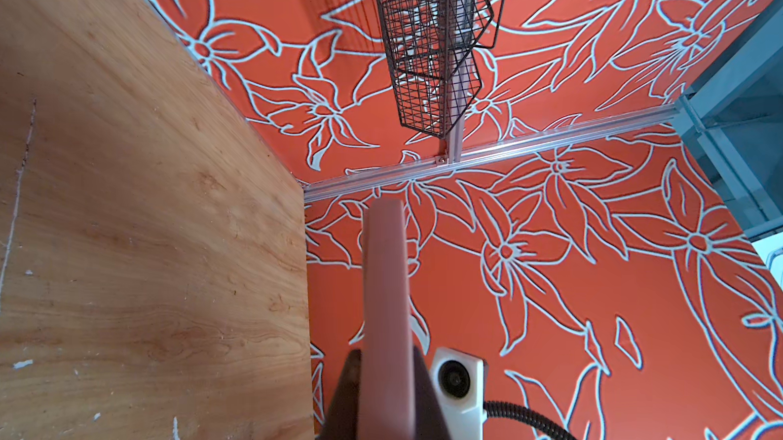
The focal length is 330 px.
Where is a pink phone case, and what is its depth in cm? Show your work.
Position in the image: (386, 389)
Opposite edges: (363, 338), (411, 339)
Apparent size = sqrt((411 - 363)^2 + (339 - 338)^2) = 48 px
Real size: about 1.1 cm
Distance = focal length * real size / apparent size = 330 * 1.1 / 48 = 7.6 cm
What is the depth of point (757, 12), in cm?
58.8
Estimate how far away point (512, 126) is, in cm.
79.5
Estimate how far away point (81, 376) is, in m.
0.241
